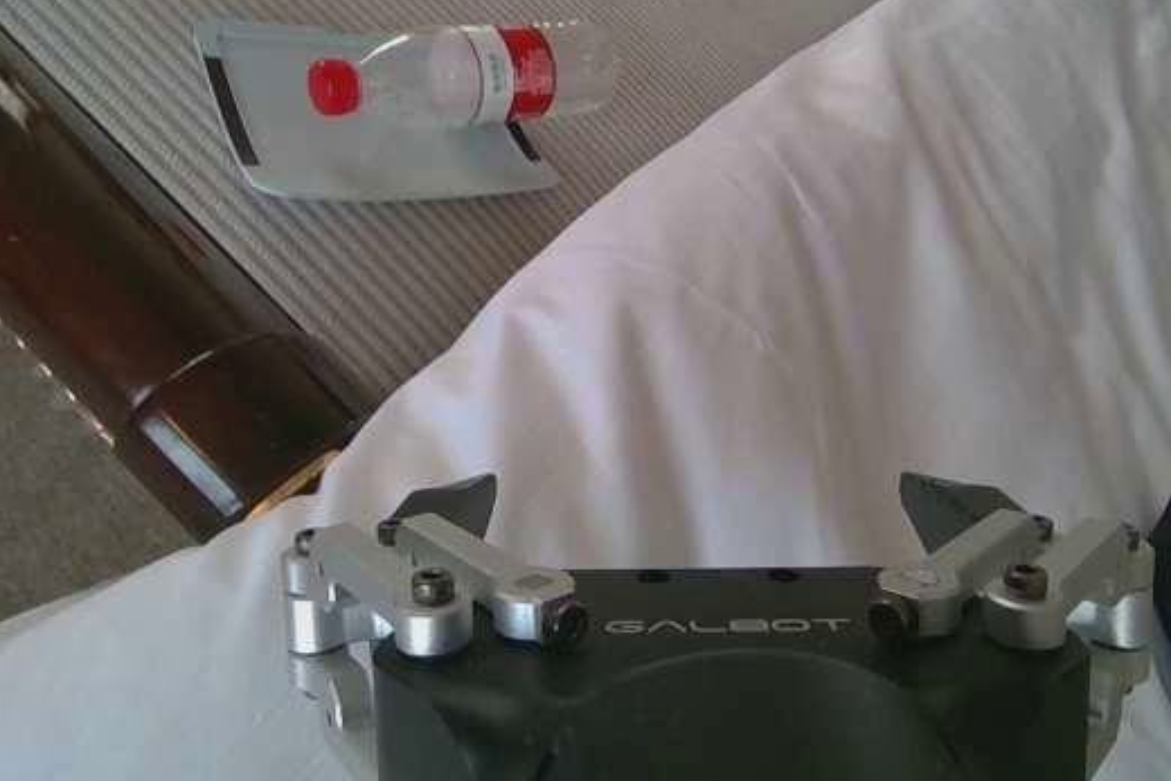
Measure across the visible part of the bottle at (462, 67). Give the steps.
True span: about 6.0 cm
Opposite edges: (460, 28), (465, 125)
Apparent span = sqrt((465 - 460)^2 + (125 - 28)^2) = 97 px
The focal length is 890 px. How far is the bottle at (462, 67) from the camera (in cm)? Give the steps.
Distance from the camera = focal length * true span / apparent span = 890 * 6.0 / 97 = 55.1 cm
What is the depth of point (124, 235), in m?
0.290
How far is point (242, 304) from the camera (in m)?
0.297
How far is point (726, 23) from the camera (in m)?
0.869
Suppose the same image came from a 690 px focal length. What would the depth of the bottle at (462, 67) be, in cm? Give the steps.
Distance from the camera = focal length * true span / apparent span = 690 * 6.0 / 97 = 42.7 cm
